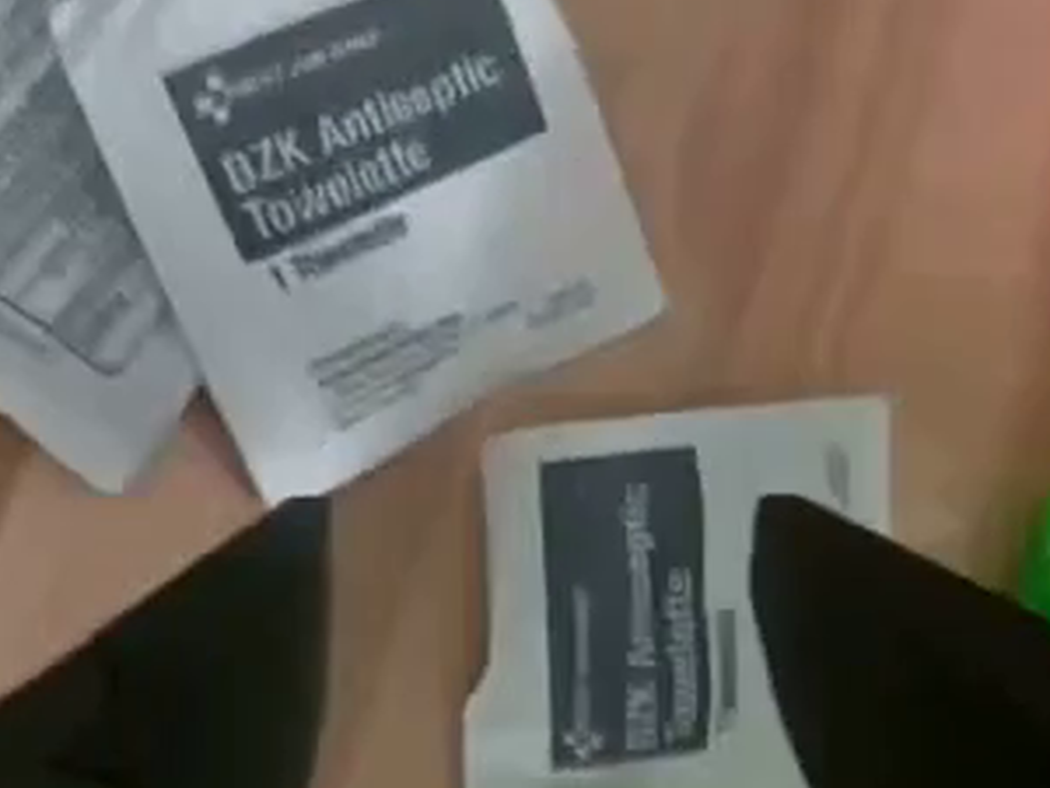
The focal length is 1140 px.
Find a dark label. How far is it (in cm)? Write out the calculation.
Position in the image: (348, 110)
Opposite edges: (205, 171), (511, 40)
Apparent span = √((511 - 205)² + (171 - 40)²) = 333 px
Actual span ≈ 3.7 cm
Depth = focal length · actual span / apparent span = 1140 · 3.7 / 333 = 12.7 cm
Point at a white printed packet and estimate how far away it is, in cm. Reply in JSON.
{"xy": [621, 723], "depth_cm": 13.6}
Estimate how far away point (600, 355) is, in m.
0.13
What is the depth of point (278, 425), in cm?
12.2
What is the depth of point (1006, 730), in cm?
6.6
